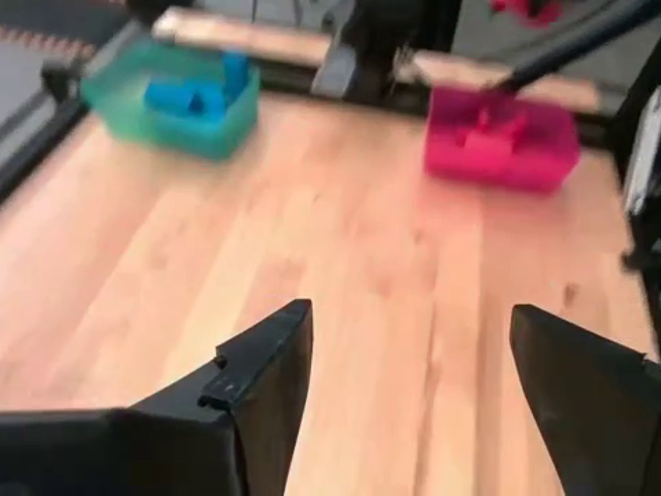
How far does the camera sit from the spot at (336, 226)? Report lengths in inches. 20.7 in
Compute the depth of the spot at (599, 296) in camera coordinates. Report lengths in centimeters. 46.8 cm
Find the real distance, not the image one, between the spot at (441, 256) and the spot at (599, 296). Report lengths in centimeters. 18.2 cm
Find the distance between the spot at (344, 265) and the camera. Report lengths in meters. 0.492 m
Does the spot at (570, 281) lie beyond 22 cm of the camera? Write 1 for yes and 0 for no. 1
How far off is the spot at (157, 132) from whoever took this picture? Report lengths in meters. 0.586 m
